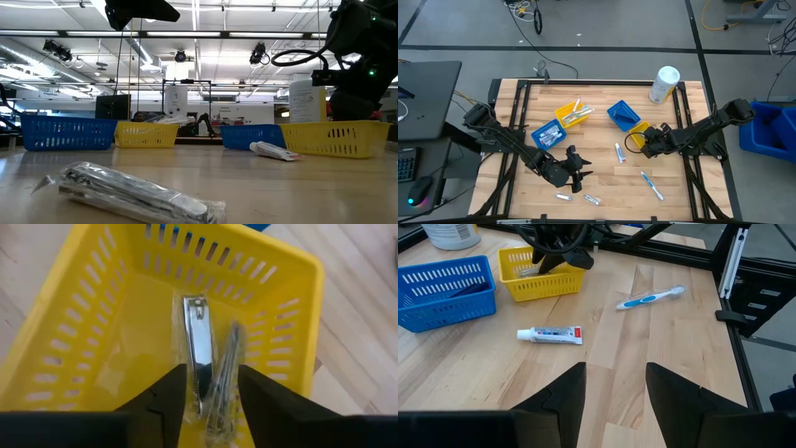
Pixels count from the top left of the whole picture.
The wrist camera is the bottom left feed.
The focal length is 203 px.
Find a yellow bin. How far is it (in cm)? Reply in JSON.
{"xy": [87, 336], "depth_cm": 10.4}
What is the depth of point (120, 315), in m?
0.130
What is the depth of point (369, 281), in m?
0.191
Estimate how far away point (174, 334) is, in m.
0.134
